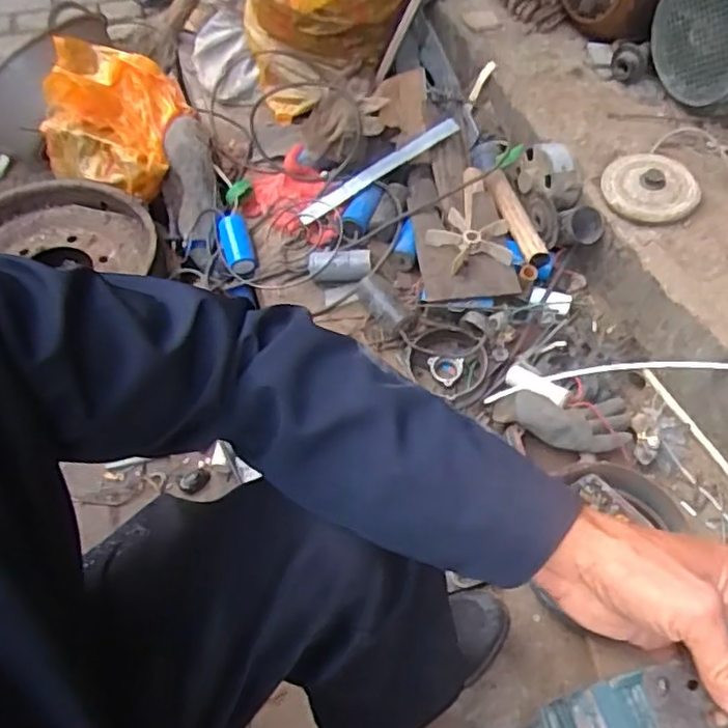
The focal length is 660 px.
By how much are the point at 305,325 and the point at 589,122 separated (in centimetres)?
98.2

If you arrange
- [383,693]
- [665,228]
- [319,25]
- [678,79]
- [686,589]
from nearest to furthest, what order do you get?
[686,589]
[383,693]
[665,228]
[678,79]
[319,25]

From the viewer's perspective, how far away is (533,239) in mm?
1124

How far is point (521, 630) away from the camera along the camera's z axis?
32.80 inches

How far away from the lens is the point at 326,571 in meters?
0.43

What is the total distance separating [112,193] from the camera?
1.37 metres

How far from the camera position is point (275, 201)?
1.33 m

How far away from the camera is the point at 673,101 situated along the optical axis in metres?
1.18

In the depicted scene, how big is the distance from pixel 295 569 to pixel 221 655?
3.15 inches

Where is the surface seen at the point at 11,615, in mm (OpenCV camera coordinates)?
(-142, 101, 265)

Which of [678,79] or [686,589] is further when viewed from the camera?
[678,79]

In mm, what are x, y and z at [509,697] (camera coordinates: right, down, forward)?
(172, 393, 777)

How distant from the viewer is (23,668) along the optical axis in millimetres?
264

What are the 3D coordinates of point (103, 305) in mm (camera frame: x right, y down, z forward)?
(-137, -31, 347)

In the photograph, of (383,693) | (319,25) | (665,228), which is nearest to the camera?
(383,693)

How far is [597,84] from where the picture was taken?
1.27 metres

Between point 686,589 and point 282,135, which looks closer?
point 686,589

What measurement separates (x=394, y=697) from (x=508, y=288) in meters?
0.66

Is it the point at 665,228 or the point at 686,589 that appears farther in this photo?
the point at 665,228

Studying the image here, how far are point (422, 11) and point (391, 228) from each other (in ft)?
2.01

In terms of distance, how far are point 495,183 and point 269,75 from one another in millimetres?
603

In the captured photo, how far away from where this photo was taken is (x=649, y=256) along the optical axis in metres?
1.01

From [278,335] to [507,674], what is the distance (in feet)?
1.97
